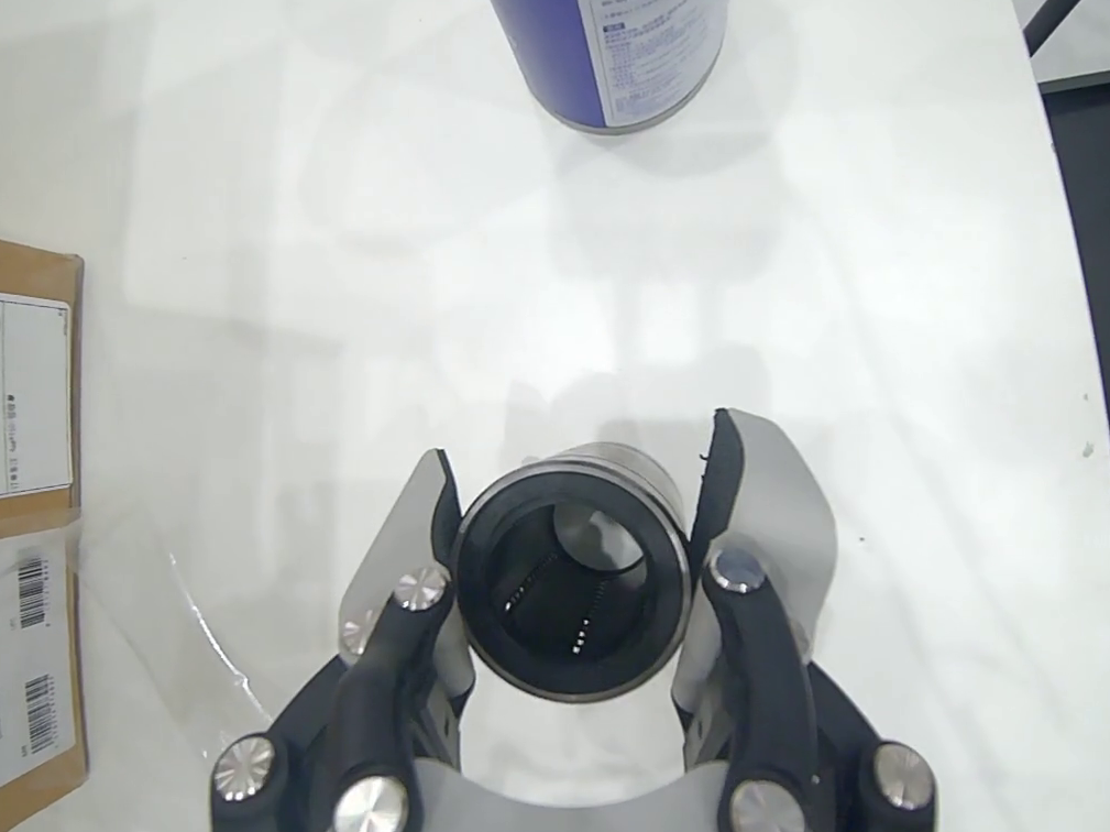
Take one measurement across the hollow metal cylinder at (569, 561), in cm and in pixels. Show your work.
Real size ≈ 4.9 cm
Endpoints: (540, 461), (609, 698)
Size in the image = sqrt((609 - 540)^2 + (698 - 461)^2) = 247 px
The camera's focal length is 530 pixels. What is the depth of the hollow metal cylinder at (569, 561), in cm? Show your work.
Distance from the camera = focal length * real size / size in the image = 530 * 4.9 / 247 = 10.5 cm
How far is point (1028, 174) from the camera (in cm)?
14.5
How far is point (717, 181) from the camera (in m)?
0.160
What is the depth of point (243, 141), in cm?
18.3
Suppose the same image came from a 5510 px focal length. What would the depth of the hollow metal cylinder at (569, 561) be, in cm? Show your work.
Distance from the camera = focal length * real size / size in the image = 5510 * 4.9 / 247 = 109.3 cm
